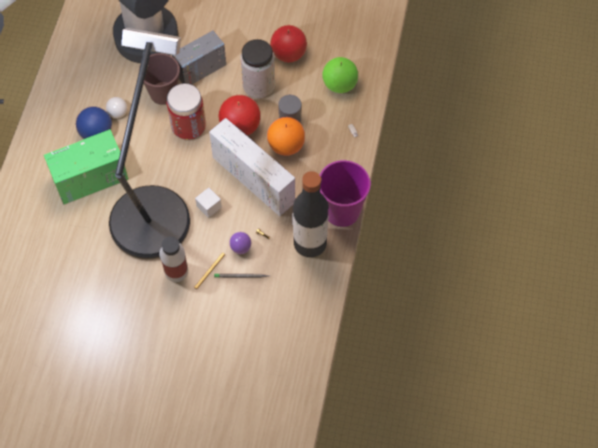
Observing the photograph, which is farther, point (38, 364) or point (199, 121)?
point (199, 121)

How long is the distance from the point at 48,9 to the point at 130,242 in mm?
1374

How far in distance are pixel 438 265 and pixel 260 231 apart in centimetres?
88.5

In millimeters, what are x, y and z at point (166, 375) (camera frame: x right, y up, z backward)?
(-223, -256, -1932)

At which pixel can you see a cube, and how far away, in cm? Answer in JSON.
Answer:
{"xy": [208, 203], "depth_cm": 204.6}

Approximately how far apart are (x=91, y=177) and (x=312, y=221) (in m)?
0.42

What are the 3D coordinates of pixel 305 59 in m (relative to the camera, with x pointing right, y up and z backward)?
(0.012, 0.321, -2.228)

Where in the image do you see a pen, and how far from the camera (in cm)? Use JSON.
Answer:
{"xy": [239, 275], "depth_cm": 200.8}

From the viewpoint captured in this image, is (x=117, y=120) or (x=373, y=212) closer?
(x=117, y=120)

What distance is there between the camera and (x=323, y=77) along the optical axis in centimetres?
216.2

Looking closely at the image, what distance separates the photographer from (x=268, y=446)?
1.88 metres

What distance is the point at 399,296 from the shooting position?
109.75 inches

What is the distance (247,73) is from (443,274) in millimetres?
923

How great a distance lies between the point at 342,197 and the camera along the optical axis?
208.4 cm

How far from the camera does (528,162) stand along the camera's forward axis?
2.96m

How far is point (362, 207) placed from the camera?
202.3 centimetres

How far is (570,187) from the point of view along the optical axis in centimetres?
292.7

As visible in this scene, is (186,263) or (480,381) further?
(480,381)

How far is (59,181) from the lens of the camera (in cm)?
200.9
